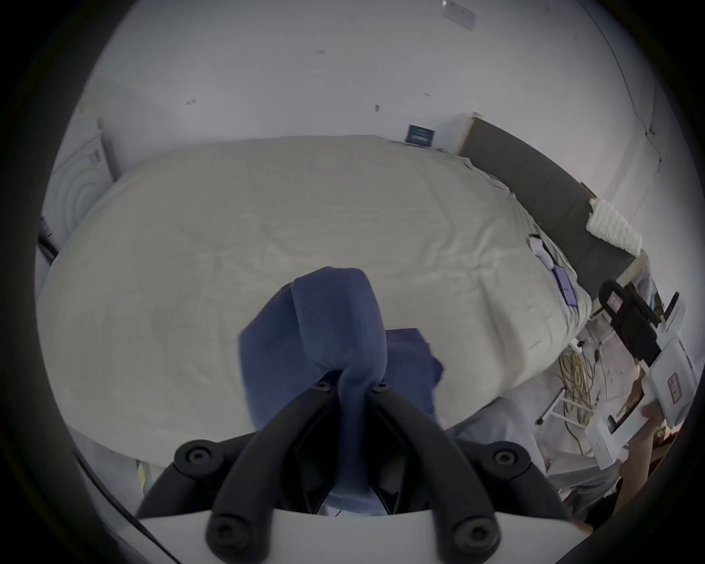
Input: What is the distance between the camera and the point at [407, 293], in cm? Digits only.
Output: 32.9
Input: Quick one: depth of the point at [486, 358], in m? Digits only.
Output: 0.286
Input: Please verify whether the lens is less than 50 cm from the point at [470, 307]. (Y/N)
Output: Y
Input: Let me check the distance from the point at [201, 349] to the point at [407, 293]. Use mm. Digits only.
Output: 312
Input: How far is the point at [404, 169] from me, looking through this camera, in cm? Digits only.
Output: 64.8
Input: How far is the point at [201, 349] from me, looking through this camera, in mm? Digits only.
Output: 211
